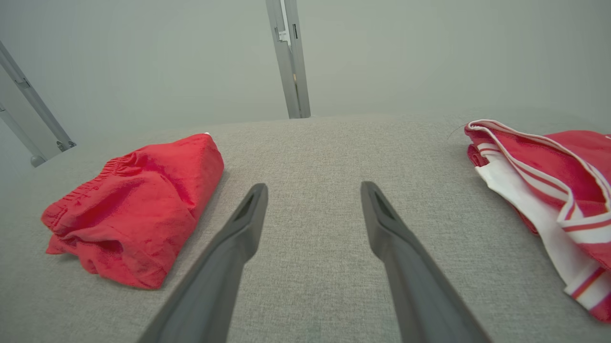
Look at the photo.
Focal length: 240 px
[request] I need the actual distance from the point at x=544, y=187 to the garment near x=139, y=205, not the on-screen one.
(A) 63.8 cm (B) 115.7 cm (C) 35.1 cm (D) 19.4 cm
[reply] (C)
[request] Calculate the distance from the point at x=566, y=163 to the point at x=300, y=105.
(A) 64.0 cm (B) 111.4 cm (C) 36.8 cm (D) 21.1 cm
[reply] (A)
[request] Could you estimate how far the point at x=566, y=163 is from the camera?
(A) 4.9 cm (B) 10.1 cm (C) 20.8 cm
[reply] (C)
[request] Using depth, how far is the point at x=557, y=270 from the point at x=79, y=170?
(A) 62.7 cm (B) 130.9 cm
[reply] (A)
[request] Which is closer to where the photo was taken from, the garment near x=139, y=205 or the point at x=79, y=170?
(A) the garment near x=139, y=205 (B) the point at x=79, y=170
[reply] (A)
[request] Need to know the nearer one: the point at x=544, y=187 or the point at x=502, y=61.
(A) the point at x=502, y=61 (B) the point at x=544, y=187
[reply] (B)
